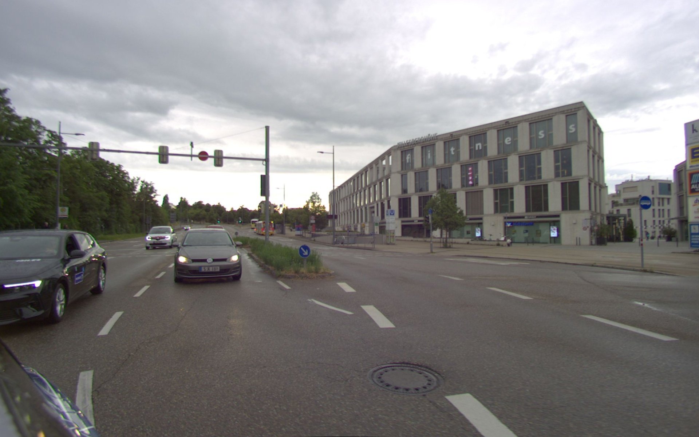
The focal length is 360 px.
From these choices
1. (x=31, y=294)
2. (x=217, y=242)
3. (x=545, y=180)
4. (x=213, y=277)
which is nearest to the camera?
(x=31, y=294)

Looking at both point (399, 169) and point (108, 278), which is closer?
point (108, 278)

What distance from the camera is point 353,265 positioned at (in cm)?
1720

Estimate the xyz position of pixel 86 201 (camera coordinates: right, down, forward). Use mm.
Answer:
(-34779, -2000, 49012)

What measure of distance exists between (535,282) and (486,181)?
4270cm

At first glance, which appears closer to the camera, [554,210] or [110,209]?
[554,210]

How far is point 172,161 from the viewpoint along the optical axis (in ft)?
70.2

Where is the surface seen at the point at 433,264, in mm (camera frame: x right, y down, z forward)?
(4534, 2322, 18476)

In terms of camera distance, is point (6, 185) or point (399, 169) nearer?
point (6, 185)

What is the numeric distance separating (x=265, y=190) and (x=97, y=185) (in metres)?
47.4

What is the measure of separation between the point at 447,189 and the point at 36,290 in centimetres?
5397

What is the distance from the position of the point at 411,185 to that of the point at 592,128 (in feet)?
85.3

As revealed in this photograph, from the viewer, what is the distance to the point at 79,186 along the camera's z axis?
48.1 metres

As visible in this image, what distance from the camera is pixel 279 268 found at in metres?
11.4

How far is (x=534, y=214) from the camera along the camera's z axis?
4594 cm

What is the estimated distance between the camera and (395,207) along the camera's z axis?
62.7m

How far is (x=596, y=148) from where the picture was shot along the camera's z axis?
49156mm

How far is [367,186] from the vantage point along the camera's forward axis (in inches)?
3111

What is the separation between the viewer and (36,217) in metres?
33.2

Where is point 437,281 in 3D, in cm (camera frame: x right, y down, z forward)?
(285, 190, 1111)

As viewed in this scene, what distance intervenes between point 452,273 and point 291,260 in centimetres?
597

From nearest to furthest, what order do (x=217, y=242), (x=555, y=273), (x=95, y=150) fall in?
(x=217, y=242) → (x=555, y=273) → (x=95, y=150)

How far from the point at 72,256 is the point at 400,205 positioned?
57.4 m
